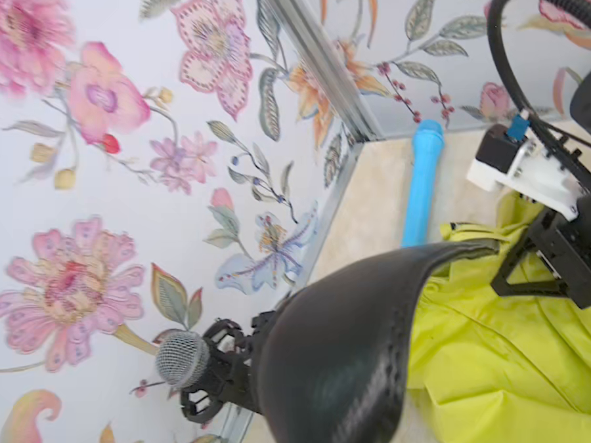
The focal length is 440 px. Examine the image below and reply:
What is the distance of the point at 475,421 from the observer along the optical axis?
37.2cm

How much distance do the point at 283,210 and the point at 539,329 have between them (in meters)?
0.427

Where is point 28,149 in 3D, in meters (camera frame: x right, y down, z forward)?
(-0.264, -0.067, 0.459)

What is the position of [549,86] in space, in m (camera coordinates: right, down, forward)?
(0.374, -0.185, 0.625)

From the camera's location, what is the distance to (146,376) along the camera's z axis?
54.7 centimetres

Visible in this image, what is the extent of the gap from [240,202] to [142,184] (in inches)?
5.96

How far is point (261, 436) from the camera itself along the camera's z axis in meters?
0.590

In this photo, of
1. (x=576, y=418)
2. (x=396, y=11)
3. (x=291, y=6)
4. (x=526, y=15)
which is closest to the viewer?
(x=576, y=418)

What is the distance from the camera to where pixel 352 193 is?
2.474ft

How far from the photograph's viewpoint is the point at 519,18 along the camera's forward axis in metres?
0.568

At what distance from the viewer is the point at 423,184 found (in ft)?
2.074

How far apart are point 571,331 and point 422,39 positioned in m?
0.455

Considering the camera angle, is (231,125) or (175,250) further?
(231,125)

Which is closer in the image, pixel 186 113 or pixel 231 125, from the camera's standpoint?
pixel 186 113

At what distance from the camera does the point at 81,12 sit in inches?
19.45

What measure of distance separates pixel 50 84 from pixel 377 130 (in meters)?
0.563

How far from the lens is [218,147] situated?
62.7 centimetres

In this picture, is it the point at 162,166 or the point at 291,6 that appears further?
the point at 291,6

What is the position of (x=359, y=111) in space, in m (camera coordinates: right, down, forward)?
(0.122, -0.192, 0.820)

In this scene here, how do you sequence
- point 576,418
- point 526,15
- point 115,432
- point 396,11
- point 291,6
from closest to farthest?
point 576,418, point 115,432, point 526,15, point 396,11, point 291,6

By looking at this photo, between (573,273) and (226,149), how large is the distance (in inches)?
17.99

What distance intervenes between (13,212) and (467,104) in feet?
2.104

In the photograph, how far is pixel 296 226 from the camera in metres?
0.742
